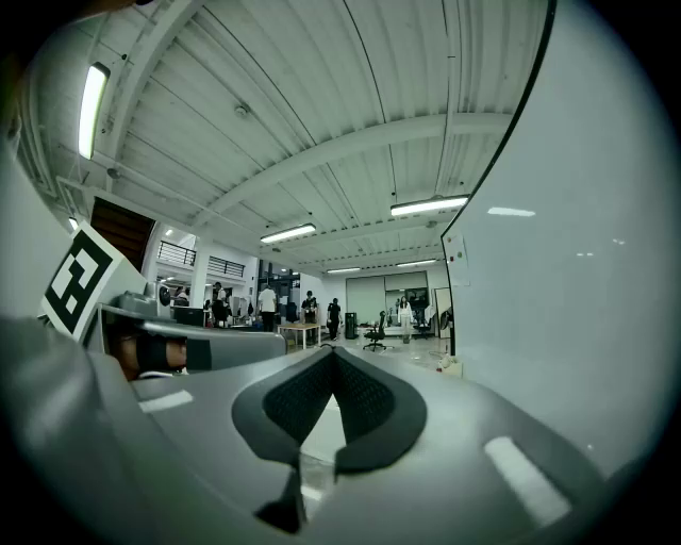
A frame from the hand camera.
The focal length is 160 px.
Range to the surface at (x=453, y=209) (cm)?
261.4cm.
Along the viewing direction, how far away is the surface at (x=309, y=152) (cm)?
151.4cm.
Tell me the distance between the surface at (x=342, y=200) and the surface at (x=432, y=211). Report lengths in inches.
69.1in.
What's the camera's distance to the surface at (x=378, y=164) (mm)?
1766mm.
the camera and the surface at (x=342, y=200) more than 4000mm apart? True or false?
False.
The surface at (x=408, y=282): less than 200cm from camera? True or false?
False.
